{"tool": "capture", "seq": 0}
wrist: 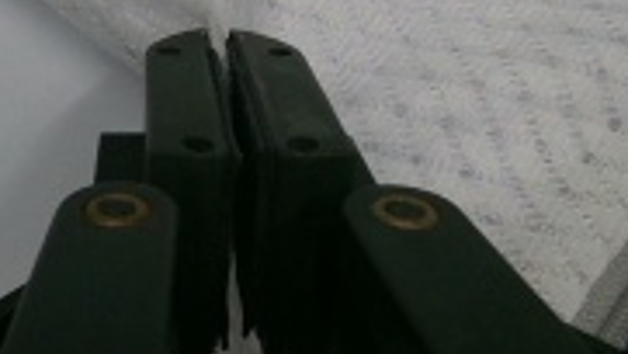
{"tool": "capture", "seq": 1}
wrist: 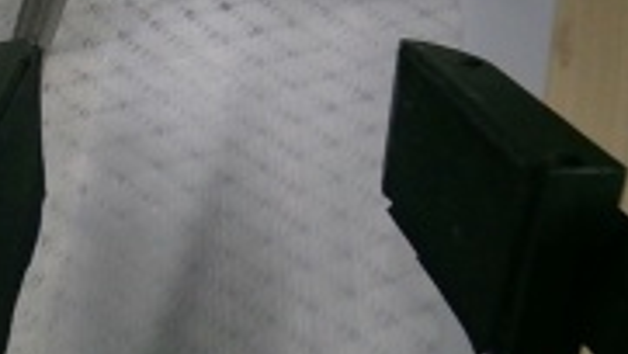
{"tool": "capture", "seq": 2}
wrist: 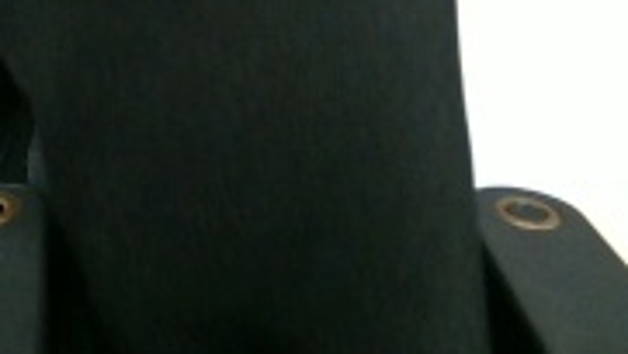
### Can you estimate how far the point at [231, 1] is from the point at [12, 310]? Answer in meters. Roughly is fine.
0.03 meters.

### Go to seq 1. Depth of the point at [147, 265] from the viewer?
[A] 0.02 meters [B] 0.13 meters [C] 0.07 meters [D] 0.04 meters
B

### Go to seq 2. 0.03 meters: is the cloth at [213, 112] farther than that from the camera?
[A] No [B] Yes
B

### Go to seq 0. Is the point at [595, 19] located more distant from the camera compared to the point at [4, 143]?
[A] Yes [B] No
A

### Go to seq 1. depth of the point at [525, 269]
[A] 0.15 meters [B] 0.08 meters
B

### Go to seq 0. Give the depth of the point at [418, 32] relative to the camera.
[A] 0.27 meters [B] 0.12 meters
B

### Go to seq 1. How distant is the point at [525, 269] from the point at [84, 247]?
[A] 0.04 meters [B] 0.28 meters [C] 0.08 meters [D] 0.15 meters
C

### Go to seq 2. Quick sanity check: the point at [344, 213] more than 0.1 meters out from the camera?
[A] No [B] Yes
A

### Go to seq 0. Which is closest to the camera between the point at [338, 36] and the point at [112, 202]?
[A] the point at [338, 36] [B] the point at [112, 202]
B

